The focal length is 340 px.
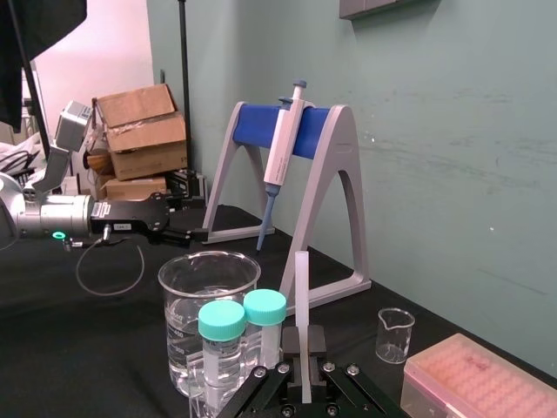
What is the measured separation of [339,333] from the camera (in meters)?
0.430

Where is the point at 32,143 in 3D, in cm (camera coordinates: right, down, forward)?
(-90.2, -25.9, 122.9)

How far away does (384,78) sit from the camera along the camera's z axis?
2.628 feet

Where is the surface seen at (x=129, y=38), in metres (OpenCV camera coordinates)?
(-1.031, -1.188, 2.294)

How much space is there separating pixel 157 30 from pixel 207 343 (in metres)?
2.450

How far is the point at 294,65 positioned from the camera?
106.9 centimetres

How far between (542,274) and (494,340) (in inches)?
6.85

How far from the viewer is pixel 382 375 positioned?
36.3 cm

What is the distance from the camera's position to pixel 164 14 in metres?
2.054

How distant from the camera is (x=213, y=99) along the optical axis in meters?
1.607

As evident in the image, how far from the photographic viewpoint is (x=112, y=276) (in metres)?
0.544

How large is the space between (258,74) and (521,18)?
85.7cm

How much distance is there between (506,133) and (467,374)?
0.483 metres

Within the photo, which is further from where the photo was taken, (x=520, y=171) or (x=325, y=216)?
(x=325, y=216)

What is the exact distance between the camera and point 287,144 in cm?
47.0

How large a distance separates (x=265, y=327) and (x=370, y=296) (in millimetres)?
298

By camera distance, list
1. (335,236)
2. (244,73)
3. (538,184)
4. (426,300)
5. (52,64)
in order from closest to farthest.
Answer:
(538,184) → (426,300) → (335,236) → (244,73) → (52,64)

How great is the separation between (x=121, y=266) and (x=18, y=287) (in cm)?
14.2

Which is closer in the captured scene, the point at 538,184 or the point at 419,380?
the point at 419,380

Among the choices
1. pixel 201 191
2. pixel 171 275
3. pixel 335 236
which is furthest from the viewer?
pixel 201 191

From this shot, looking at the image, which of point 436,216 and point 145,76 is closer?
point 436,216

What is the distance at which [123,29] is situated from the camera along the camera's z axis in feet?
7.421

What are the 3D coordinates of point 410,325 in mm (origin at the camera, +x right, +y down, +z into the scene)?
(139, 119, 368)
